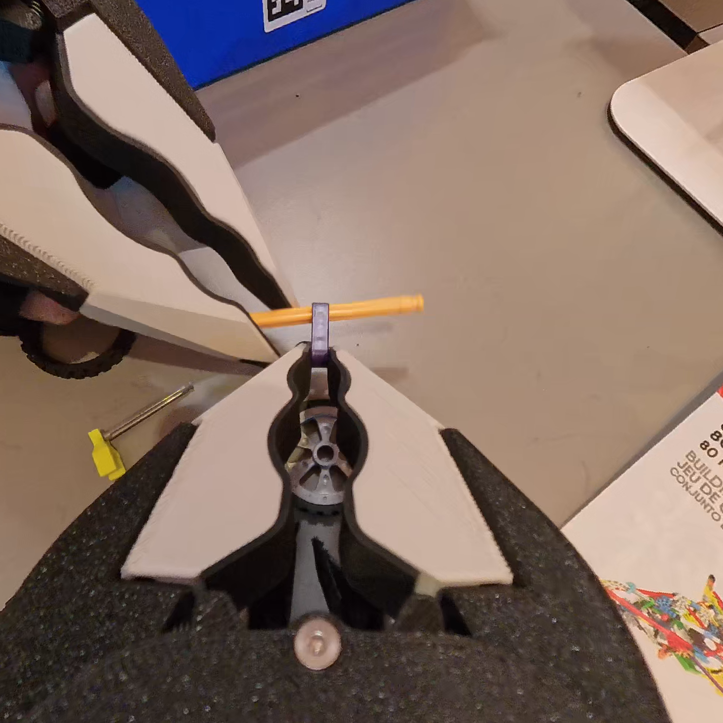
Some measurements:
The z-distance from the camera to point <50, 452> is 14.1 cm.
In the real scene, point <690, 445> and point <394, 266> are separated by 14.5 cm, point to point.
Along the camera's viewing axis, point <201, 149> is 12.3 cm out.
Of the two, point <640, 335> and point <73, 111>, the one nearest the camera is point <73, 111>.
